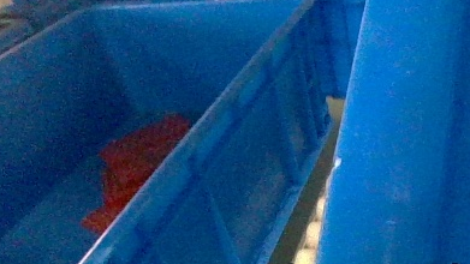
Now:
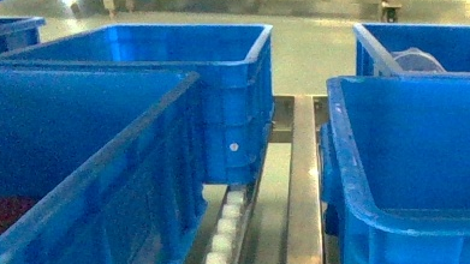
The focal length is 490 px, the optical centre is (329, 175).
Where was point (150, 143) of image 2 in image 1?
[258, 91]
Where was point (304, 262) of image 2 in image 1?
hidden
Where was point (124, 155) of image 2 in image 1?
[226, 116]
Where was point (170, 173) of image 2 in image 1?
[284, 110]
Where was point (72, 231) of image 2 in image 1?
[176, 201]
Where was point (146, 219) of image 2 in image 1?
[259, 161]
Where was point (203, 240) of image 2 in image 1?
[331, 158]
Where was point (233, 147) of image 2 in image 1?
hidden
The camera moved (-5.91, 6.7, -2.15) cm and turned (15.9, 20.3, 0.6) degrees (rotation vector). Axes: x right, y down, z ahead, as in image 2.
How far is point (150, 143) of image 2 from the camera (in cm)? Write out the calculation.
In image 1: (258, 91)
Lens distortion: small
Without the rotation = (258, 91) rotated by (-15.9, -20.3, -0.6) degrees = (63, 229)
Disparity in x = 63 - 150 = -87 px
Pixels from centre = 63 - 329 = -266 px
Depth = (focal length · move right - pixels from centre · move ahead) / disparity = (490 · (-5.91) - (-266) · (-2.15)) / (-87) = (-2895.9 - 571.9) / (-87) = -3467.8 / (-87) = 39.9 cm
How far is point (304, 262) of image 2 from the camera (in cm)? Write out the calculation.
In image 1: hidden, so can't triangulate
Depth by eye ≈ 50.9 cm
